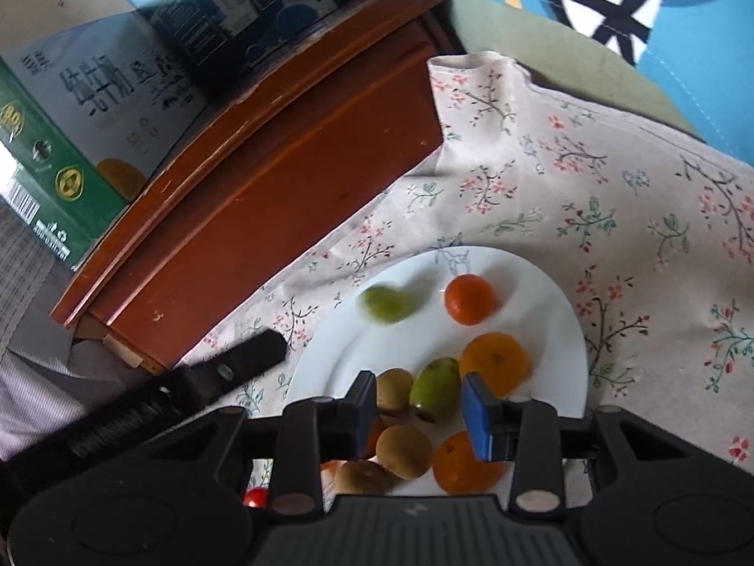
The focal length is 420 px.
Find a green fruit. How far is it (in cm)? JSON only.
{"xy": [434, 398], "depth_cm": 21.3}
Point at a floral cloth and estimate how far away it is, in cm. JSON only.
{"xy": [713, 284], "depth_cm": 16.6}
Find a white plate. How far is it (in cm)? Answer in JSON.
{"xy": [347, 345], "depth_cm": 29.8}
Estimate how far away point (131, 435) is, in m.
0.100
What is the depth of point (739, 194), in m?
0.128
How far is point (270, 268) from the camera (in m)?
0.392
